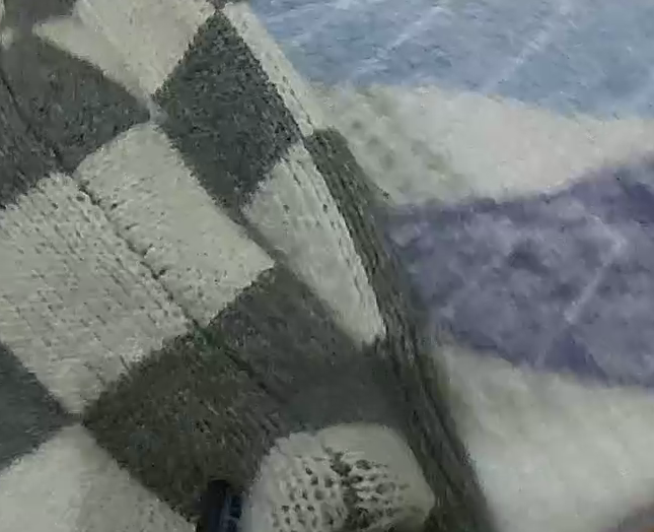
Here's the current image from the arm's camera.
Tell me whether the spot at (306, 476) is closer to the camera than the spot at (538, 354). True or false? true
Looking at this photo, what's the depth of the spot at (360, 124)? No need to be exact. about 6 inches
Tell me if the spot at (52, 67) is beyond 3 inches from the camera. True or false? true
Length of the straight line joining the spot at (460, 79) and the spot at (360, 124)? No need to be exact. about 1 inch
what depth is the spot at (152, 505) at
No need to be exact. about 5 inches
